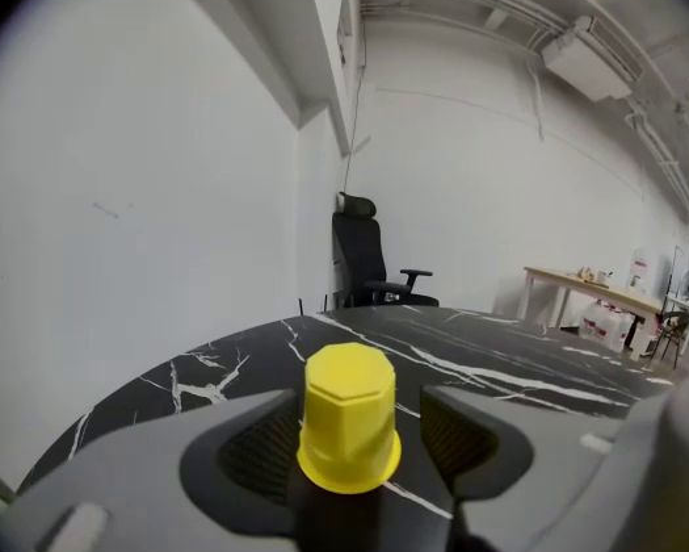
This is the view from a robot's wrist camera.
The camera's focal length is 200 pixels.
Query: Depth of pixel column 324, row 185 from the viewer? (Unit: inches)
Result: 34.4
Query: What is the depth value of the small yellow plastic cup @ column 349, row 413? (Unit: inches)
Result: 3.4
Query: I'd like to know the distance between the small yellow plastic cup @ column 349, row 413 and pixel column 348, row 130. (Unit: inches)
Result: 54.5
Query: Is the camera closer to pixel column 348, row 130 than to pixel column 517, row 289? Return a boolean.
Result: True
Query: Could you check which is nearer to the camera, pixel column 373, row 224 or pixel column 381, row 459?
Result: pixel column 381, row 459
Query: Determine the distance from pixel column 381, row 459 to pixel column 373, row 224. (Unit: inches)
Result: 56.9
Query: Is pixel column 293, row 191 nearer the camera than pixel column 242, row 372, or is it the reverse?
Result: pixel column 242, row 372
